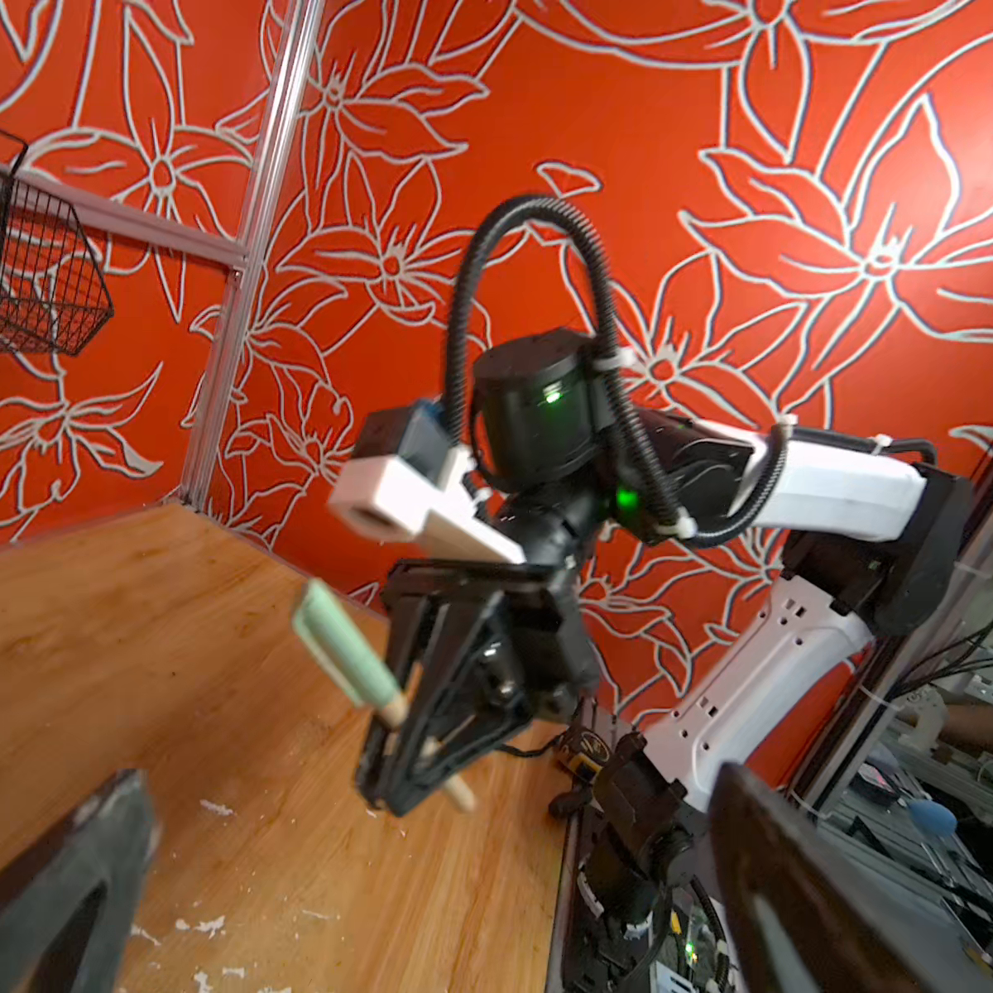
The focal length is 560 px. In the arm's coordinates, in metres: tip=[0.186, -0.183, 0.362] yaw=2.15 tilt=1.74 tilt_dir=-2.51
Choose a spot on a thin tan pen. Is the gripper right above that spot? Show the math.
Thin tan pen: pixel (391, 706)
Where the gripper would land: below the picture
Offset right in the picture: about 0.012 m
Offset up in the picture: about 0.117 m
Picture right, in the arm's axes = (cos(yaw), sin(yaw)) = (cos(2.15), sin(2.15)) = (-0.547, 0.837)
Picture up, in the arm's axes = (-sin(yaw), cos(yaw)) = (-0.837, -0.547)
Move = offset right * picture right + offset up * picture up = 0.012 * (-0.547, 0.837) + 0.117 * (-0.837, -0.547) = (-0.104, -0.054) m
Target = tip + move = (0.186, -0.183) + (-0.104, -0.054) = (0.082, -0.237) m
Distance to move = sqrt((-0.104)^2 + (-0.054)^2) = 0.117 m
Lined up (within 0.02 m)? 0.117 >= 0.02, so no
